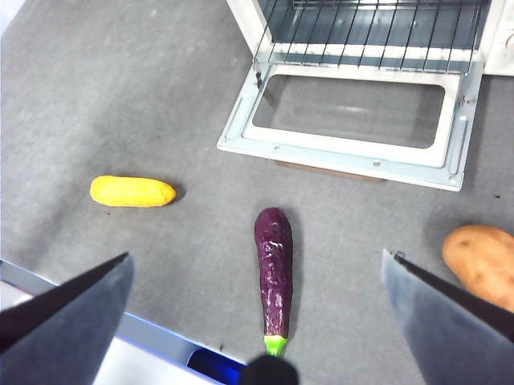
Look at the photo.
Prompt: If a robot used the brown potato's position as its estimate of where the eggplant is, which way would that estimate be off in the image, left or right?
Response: right

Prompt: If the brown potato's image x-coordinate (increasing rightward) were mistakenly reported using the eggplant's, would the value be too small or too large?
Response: too small

